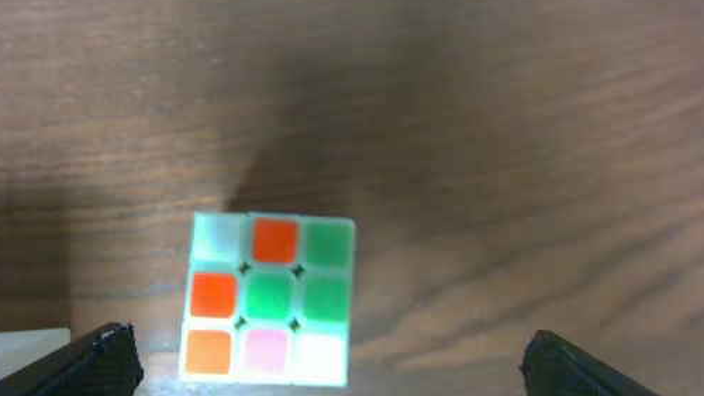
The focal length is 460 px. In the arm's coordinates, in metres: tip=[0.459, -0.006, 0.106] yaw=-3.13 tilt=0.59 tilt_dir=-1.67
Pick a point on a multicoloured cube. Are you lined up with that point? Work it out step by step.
Multicoloured cube: at (271, 261)
Spot straight below the gripper: (312, 329)
Error right in the picture ≈ -0.015 m
Error up in the picture ≈ 0.023 m
Picture right, in the arm's axes = (cos(yaw), sin(yaw)) = (cos(-3.13), sin(-3.13)) = (-1.000, -0.012)
Picture up, in the arm's axes = (-sin(yaw), cos(yaw)) = (0.012, -1.000)
Move = error right × picture right + error up × picture up = -0.015 × (-1.000, -0.012) + 0.023 × (0.012, -1.000) = (0.015, -0.023) m
Target = tip + move = (0.459, -0.006) + (0.015, -0.023) = (0.474, -0.029) m
Distance to move = √(0.015² + (-0.023)²) = 0.027 m
Lined up (within 0.02 m)? 0.027 ≥ 0.02, so no
